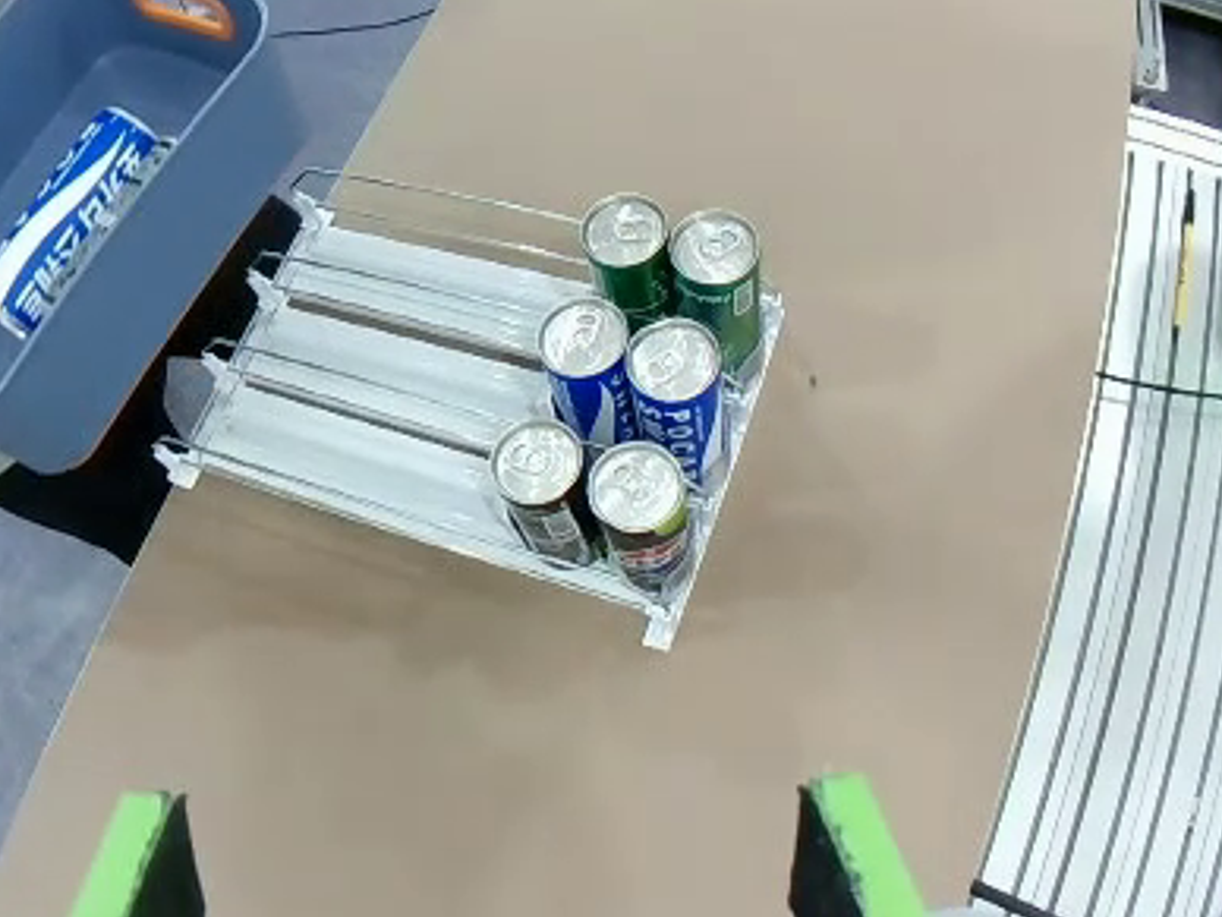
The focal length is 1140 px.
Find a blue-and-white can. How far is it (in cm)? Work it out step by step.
Position in the image: (672, 357)
Edge pixels: (637, 407), (722, 400)
Span in the image = sqrt((722 - 637)^2 + (407 - 400)^2) = 85 px
True span: about 4.7 cm
Distance from the camera = focal length * true span / span in the image = 1140 * 4.7 / 85 = 63.0 cm
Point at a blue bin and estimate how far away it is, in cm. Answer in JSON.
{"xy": [105, 33], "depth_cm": 73.2}
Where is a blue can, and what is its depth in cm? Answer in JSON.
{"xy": [121, 152], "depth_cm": 68.6}
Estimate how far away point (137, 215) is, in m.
0.591
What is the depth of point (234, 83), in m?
0.610
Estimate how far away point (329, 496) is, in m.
0.767
